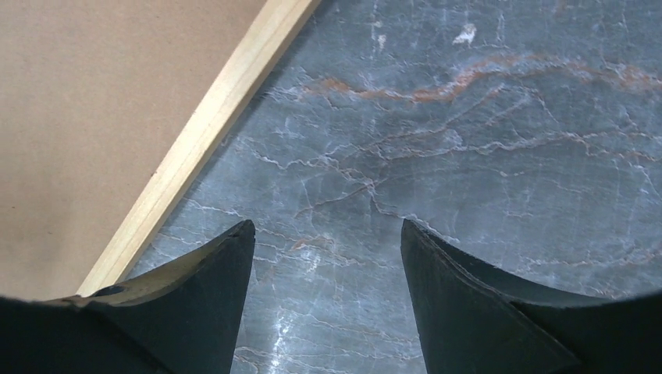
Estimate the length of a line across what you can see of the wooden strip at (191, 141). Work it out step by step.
Real span ≈ 1.8 cm
Endpoints: (180, 134), (210, 154)
Apparent span = √((210 - 180)² + (154 - 134)²) = 36 px
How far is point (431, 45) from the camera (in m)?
0.16
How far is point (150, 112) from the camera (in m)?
0.18
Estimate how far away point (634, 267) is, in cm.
17.9
